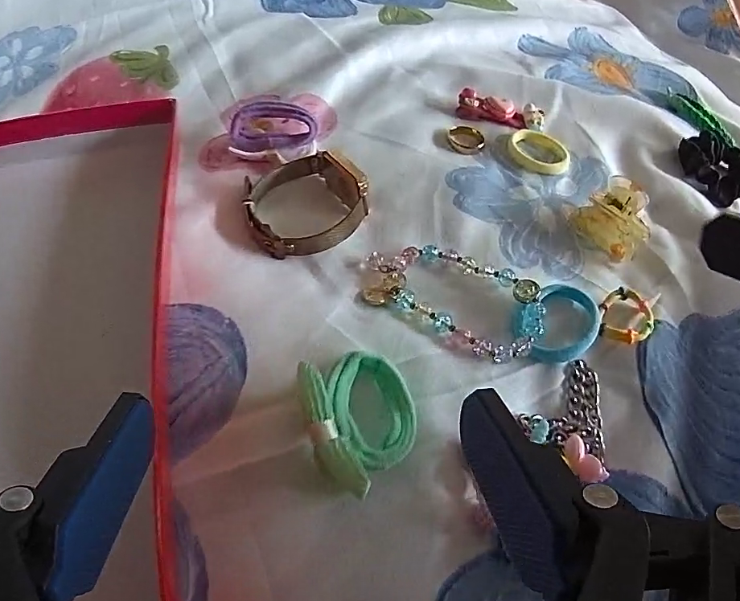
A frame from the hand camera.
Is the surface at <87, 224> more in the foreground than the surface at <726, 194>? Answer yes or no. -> yes
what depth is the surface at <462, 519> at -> about 15 cm
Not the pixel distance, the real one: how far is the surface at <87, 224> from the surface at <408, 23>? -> about 31 cm
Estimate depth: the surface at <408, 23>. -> about 37 cm
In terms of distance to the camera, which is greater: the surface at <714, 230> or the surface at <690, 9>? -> the surface at <690, 9>
